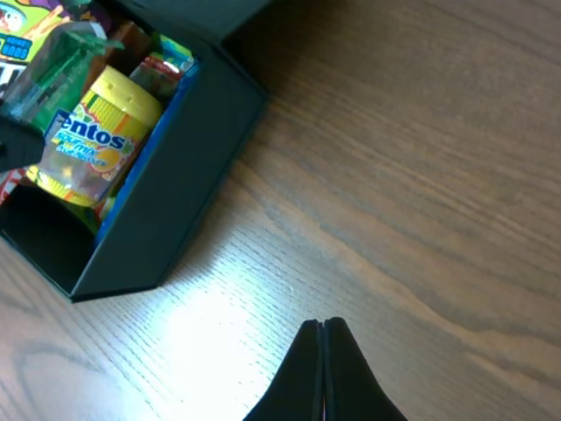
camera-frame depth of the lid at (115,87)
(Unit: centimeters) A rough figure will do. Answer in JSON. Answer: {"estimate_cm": 25}
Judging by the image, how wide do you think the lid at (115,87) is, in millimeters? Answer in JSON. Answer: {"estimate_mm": 19}
